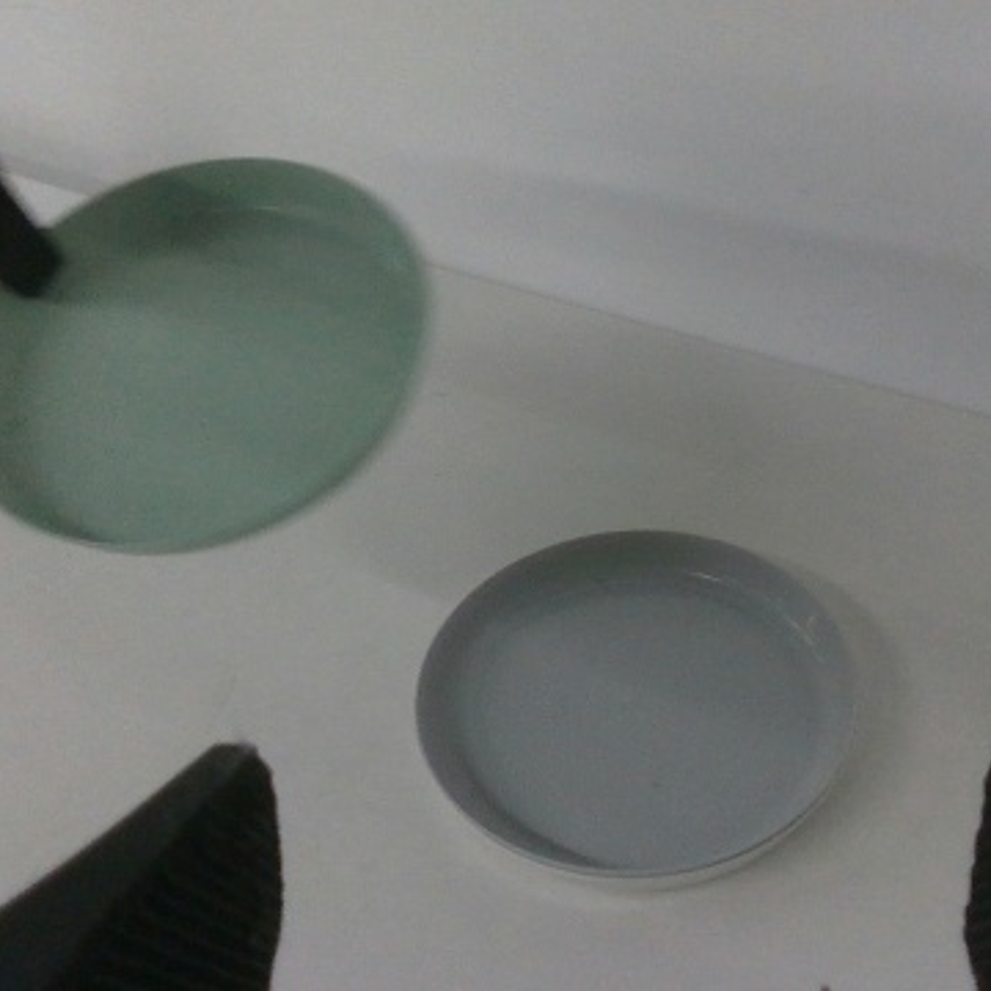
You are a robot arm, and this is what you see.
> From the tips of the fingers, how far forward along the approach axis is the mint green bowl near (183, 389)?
about 35.5 cm
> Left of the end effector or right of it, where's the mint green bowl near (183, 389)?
left
